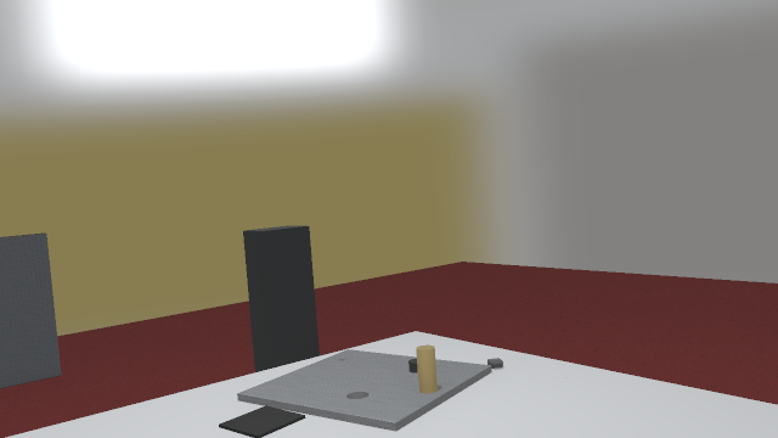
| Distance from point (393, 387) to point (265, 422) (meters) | 0.14 |
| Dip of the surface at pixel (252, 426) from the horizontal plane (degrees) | 1 |
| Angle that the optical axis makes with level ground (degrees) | 3 |
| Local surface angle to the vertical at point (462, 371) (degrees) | 90 |
